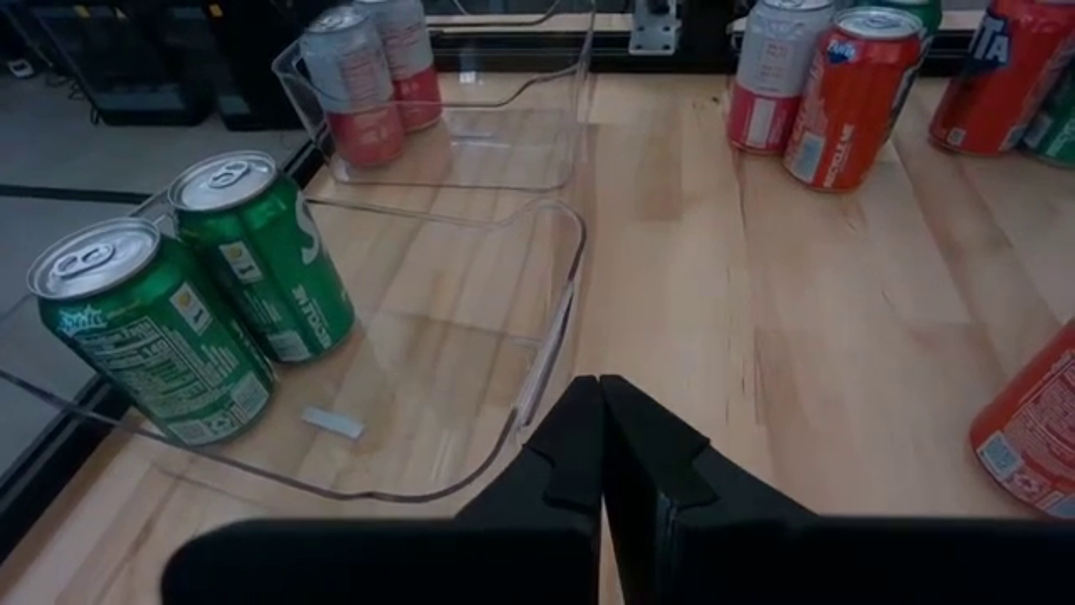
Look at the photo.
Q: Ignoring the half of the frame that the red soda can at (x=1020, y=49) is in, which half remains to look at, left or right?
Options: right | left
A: left
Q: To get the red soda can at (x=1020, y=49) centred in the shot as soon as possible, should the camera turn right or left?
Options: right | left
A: right
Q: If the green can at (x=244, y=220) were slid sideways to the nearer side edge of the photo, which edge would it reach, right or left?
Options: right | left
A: left
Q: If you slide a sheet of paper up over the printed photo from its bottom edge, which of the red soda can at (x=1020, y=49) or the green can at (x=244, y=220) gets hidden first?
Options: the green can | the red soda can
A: the green can
